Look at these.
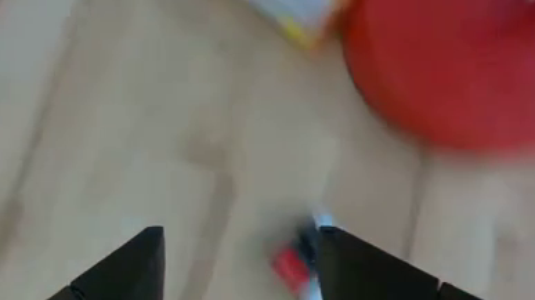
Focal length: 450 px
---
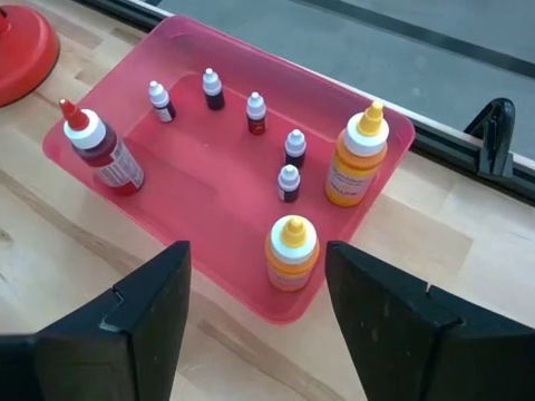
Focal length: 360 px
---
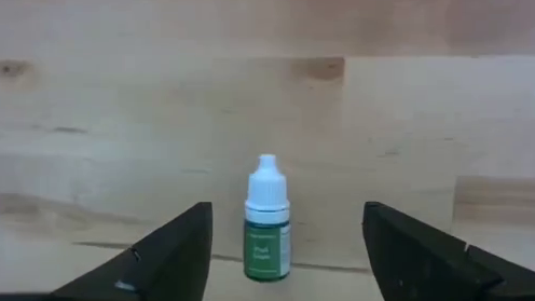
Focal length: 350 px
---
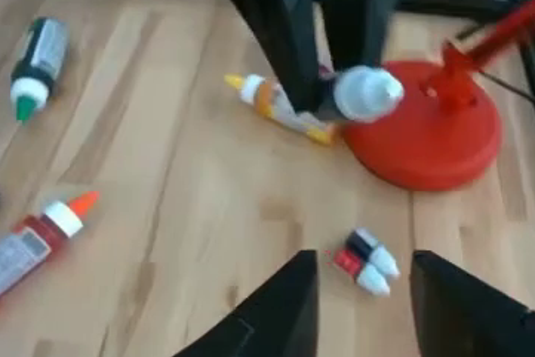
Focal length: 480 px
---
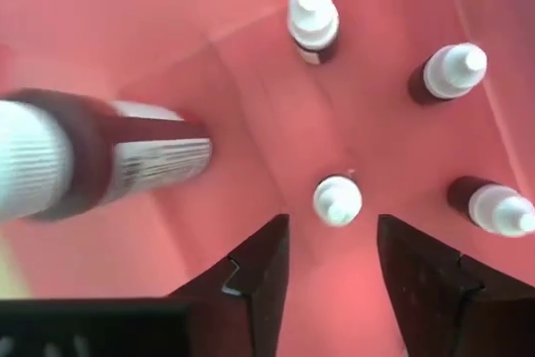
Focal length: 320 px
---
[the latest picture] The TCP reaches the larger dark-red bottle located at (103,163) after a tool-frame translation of 0.065 meters to the left, 0.029 meters up and 0.016 meters back.
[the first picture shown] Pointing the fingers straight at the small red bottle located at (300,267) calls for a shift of 0.034 meters to the right and 0.061 meters down.
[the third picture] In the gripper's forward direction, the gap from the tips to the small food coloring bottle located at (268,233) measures 0.019 meters.
